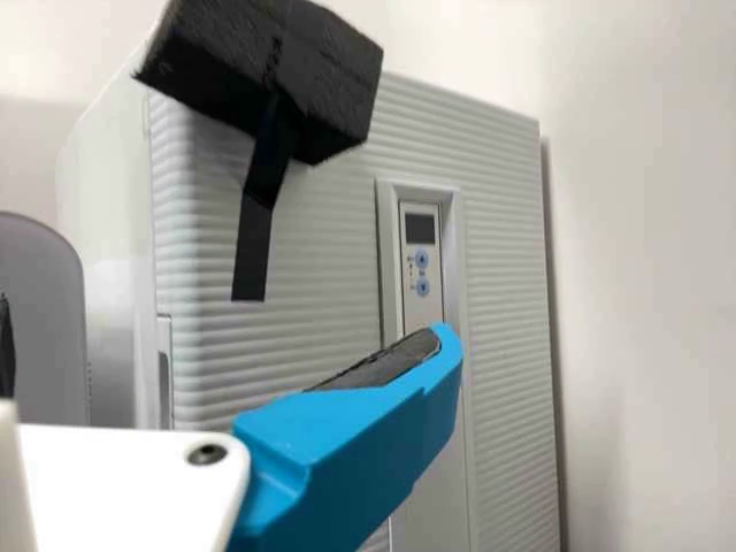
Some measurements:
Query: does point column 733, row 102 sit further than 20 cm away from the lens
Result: Yes
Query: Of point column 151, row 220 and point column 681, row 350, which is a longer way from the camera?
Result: Point column 681, row 350
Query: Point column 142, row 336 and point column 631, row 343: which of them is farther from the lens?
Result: Point column 631, row 343
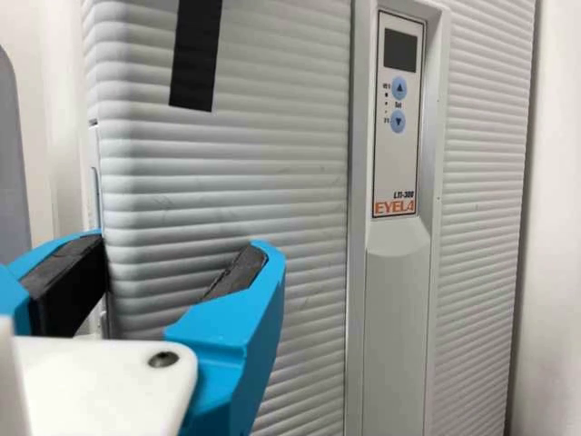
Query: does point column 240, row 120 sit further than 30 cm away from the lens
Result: No
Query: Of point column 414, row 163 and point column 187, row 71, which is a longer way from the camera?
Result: Point column 414, row 163
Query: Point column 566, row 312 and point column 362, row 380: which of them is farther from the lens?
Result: Point column 566, row 312
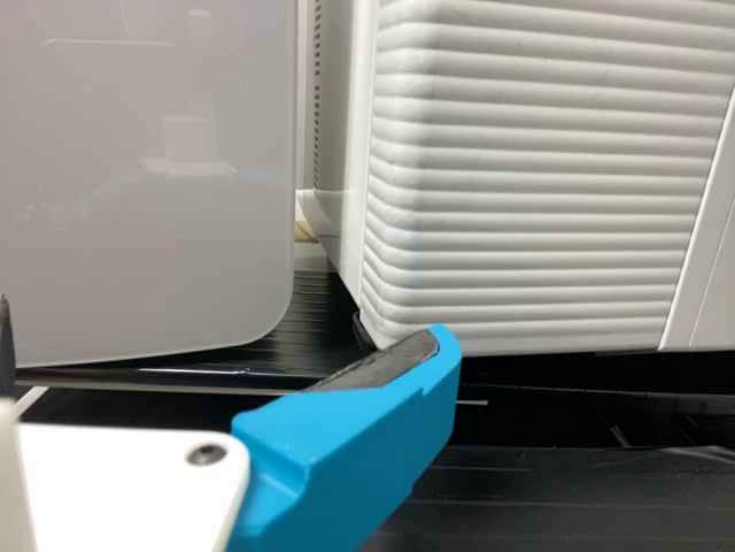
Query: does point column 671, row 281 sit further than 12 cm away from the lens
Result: Yes
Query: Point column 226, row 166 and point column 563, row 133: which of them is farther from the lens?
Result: Point column 226, row 166
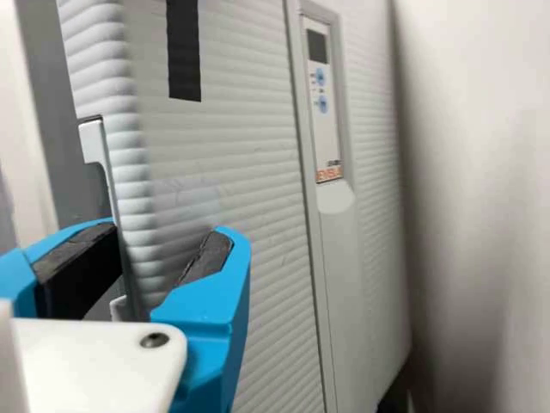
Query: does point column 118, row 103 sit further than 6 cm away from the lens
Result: Yes
